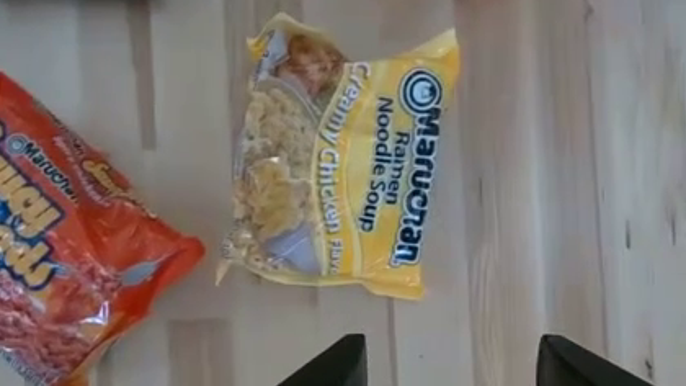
Should the end effector go left or right so it's aligned with the red-orange packet @ (x=23, y=233)? Tell me briefly.
Left!
The yellow packet @ (x=335, y=167) — how far ahead of the fingertips along the approach axis? Tell me briefly.
Still 173 mm.
Gripper needs to go left or right to reach the yellow packet @ (x=335, y=167)? Tell me briefly.
Left.
Depth of the red-orange packet @ (x=23, y=233) from the viewer? Tell me briefly.
Somewhere near 259 mm.
